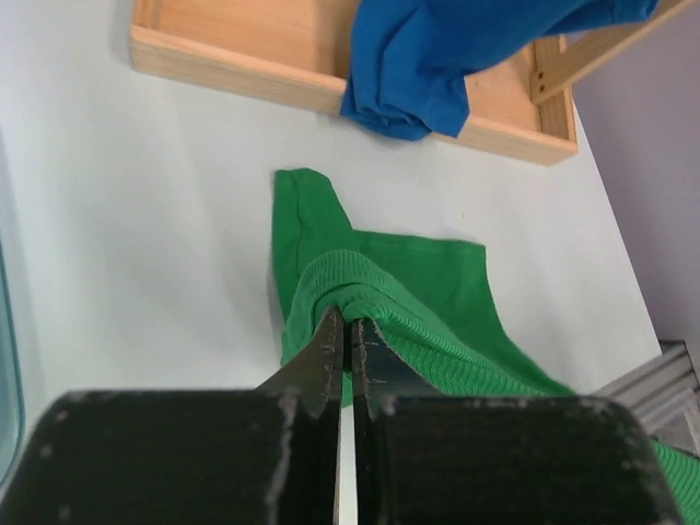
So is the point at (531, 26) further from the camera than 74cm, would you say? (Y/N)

N

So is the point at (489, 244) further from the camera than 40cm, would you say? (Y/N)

Y

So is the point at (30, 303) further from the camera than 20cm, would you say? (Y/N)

Y

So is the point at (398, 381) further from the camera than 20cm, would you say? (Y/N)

N

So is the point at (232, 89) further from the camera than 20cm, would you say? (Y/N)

Y

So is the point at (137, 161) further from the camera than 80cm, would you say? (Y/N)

N

